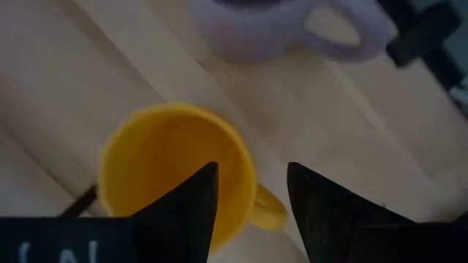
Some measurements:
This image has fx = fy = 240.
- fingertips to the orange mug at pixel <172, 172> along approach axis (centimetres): 8.5
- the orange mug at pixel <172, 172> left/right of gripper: left
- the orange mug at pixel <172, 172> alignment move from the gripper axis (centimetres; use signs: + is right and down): (-6.6, 4.6)
